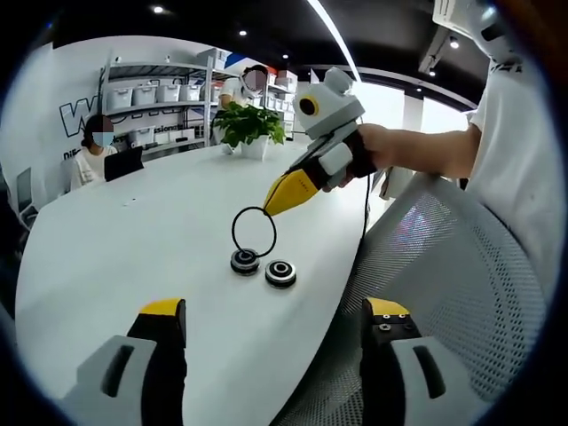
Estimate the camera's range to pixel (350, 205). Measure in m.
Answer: roughly 0.499 meters
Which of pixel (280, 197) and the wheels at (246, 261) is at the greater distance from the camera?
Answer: the wheels at (246, 261)
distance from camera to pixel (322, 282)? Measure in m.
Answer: roughly 0.253 meters
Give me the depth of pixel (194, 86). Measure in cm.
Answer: roughly 183.9 centimeters
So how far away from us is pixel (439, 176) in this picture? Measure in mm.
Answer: roughly 221 millimeters
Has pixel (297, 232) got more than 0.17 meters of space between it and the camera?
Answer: yes
